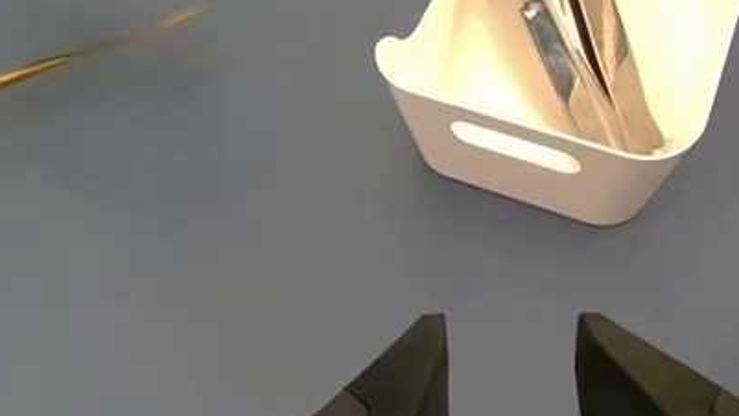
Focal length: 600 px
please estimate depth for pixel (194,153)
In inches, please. 14.2 inches.
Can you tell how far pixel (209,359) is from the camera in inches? 11.9 inches.
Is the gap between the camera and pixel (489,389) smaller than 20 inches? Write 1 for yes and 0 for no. 1
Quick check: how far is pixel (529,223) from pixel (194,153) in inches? 7.6 inches.
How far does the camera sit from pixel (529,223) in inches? 11.8 inches.
